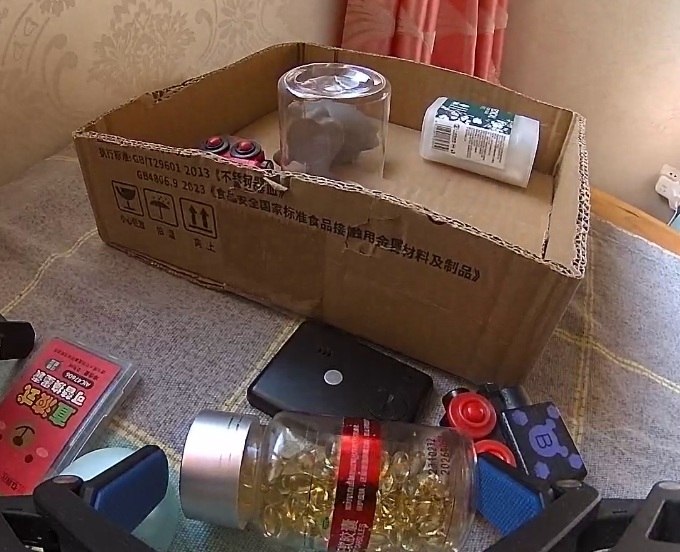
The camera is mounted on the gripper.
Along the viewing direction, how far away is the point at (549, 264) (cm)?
15.2cm
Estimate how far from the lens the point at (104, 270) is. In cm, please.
24.7cm
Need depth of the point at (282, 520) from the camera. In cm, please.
11.4cm
